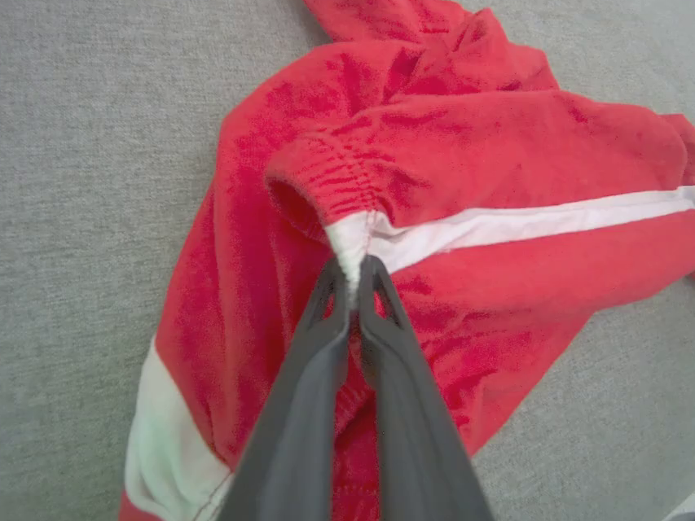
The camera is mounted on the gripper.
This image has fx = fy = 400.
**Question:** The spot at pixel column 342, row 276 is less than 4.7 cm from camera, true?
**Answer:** no

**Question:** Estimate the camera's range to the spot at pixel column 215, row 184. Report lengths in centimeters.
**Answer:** about 13.5 cm

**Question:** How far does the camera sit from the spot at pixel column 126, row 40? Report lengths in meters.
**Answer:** about 0.148 m

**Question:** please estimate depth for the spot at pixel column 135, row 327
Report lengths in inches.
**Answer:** about 4.9 in

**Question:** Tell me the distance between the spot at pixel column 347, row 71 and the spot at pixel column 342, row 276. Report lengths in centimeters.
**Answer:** about 9.1 cm

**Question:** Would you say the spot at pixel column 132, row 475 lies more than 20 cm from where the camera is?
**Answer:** no

